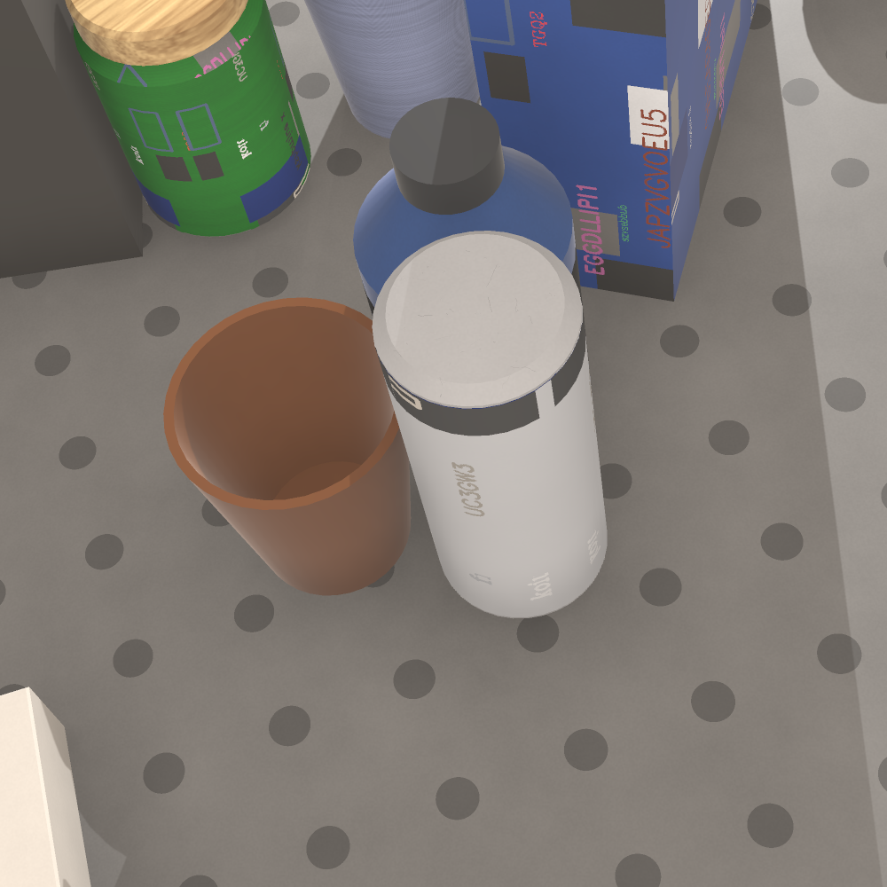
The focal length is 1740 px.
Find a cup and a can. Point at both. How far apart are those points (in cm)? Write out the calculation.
Cup: pixel (296, 436), depth ≈ 55.6 cm
Can: pixel (497, 418), depth ≈ 43.0 cm
Gap across the image ≈ 6.0 cm
Depth gap = 55.6 - 43.0 = 12.6 cm
Distance = sqrt(gap across the image^2 + depth gap^2) = sqrt(6.0^2 + 12.6^2) = 14.0 cm
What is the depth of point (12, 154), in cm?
57.4
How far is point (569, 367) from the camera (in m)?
0.432
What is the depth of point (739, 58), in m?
0.630
